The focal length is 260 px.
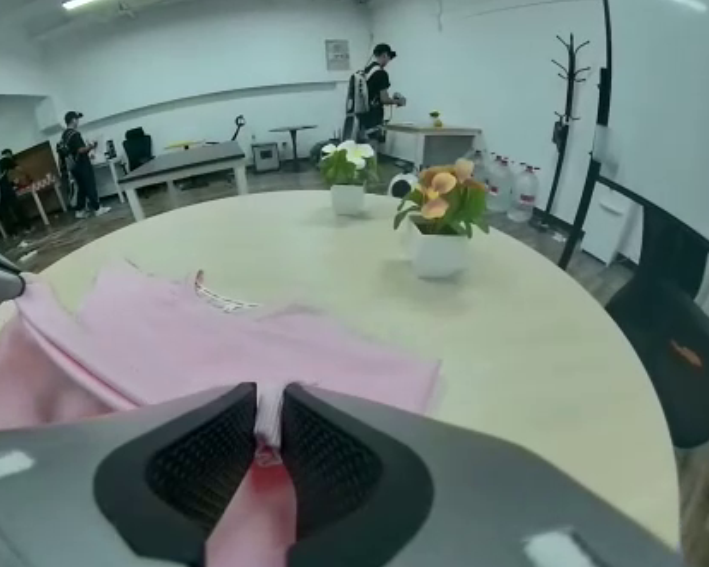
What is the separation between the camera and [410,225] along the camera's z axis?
355 millimetres

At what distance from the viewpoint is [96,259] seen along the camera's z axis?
1.135ft

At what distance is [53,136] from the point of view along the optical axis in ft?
6.444

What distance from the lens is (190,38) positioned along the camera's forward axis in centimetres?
242.9

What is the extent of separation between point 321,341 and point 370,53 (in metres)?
5.590

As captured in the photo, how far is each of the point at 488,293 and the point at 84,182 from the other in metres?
4.639

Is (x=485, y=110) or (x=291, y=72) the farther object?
(x=291, y=72)

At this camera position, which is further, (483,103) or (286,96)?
(286,96)

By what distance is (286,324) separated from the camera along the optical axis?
0.855 feet

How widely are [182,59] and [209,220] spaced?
4479 millimetres

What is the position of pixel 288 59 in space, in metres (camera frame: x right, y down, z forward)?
(-0.853, -3.731, 3.335)

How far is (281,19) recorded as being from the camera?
2894 millimetres

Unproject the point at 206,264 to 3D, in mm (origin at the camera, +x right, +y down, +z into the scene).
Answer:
(-231, -28, 362)

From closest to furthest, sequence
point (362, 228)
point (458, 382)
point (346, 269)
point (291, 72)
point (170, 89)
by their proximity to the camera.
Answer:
point (458, 382) < point (346, 269) < point (362, 228) < point (170, 89) < point (291, 72)

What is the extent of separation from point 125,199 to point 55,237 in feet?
4.528

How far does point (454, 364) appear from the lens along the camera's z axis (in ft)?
0.840

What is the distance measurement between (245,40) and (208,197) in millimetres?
2773

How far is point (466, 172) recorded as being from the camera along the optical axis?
0.977 ft

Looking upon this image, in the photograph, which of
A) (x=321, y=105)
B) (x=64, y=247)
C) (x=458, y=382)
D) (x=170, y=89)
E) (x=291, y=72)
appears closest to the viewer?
(x=458, y=382)

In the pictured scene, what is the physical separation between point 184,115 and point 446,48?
13.276ft

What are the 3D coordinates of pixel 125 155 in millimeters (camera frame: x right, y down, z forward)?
(-3639, -2137, 2844)

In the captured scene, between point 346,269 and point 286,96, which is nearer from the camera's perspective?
point 346,269

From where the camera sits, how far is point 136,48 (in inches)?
81.41
